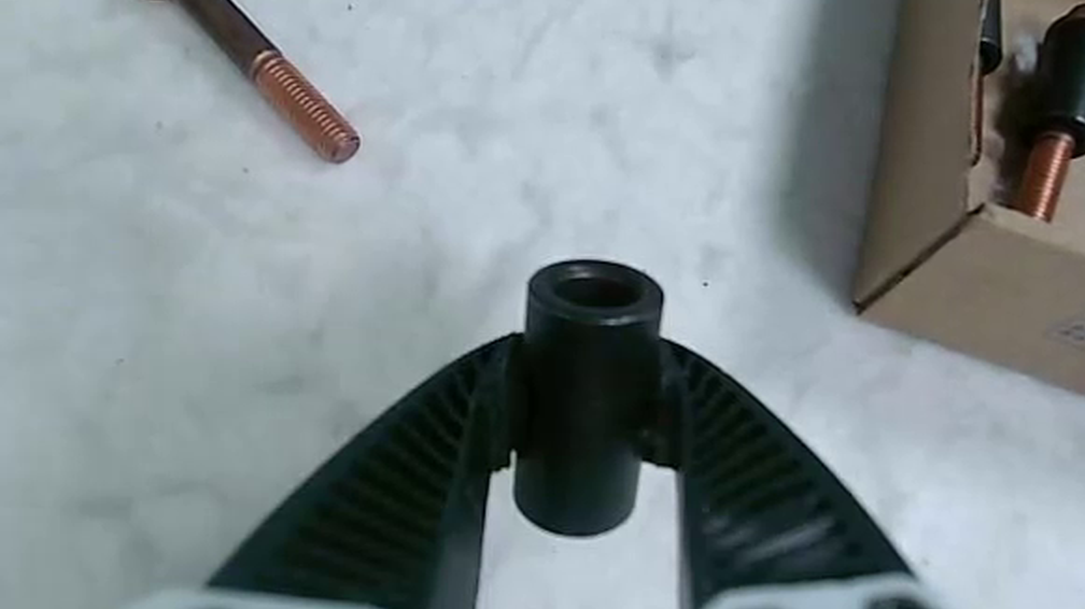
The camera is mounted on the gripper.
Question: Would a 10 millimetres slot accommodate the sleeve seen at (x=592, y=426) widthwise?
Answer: No.

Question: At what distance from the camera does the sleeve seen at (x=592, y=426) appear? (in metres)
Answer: 0.122

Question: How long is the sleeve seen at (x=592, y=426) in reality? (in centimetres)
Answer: 4.1

